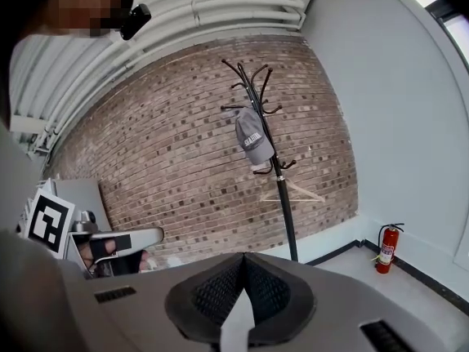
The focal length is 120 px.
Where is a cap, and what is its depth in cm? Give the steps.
Location: (259, 150)
Endpoints: (238, 141), (263, 131)
Apparent size = sqrt((263 - 238)^2 + (141 - 131)^2) = 27 px
Real size: about 12.6 cm
Depth = focal length * real size / apparent size = 120 * 12.6 / 27 = 56.0 cm
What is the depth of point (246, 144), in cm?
55.5
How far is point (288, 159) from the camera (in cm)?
99.1
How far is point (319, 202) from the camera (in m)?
1.060
